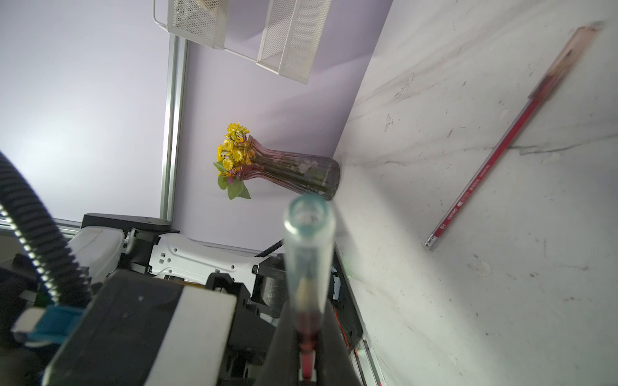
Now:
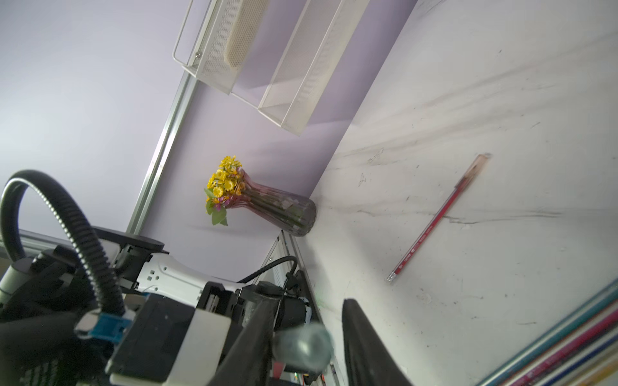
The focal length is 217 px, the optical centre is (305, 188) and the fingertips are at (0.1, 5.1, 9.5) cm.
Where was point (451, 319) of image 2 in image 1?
[525, 298]
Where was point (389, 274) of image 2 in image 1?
[428, 237]
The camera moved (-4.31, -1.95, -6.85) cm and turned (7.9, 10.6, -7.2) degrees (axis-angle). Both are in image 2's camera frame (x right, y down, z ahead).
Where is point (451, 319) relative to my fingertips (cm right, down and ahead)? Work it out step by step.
In image 1: (525, 298)
Lens distortion: small, but non-square pixels can throw off triangulation
Estimated depth: about 23.8 cm
Right of the camera: about 16.1 cm
Down from the camera: about 13.4 cm
From the fingertips = (right, down, depth) - fingertips = (16.1, 13.4, 23.8) - (0.1, 5.1, 9.5) = (16.0, 8.3, 14.3) cm
Would the fingertips close on that exact spot? no
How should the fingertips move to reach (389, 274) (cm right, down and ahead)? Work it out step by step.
In image 1: (428, 237)
Lens distortion: small
With the camera's turn undone = (428, 237) rotated by (-7.9, -10.6, 7.2) degrees = (375, 277)
Parallax in x = 375 - 389 = -14 px
Pixels from centre = 375 - 305 = 70 px
Depth = (focal length * move right - pixels from centre * move ahead) / parallax = (217 * (-4.31) - 70 * (-6.85)) / (-14) = (-935.27 - (-479.5)) / (-14) = -455.77 / (-14) = 32.6 cm
Right of the camera: about 12.7 cm
Down from the camera: about 12.1 cm
From the fingertips = (right, down, depth) - fingertips = (12.7, 12.1, 32.6) - (0.1, 5.1, 9.5) = (12.6, 7.0, 23.1) cm
Would the fingertips close on that exact spot? no
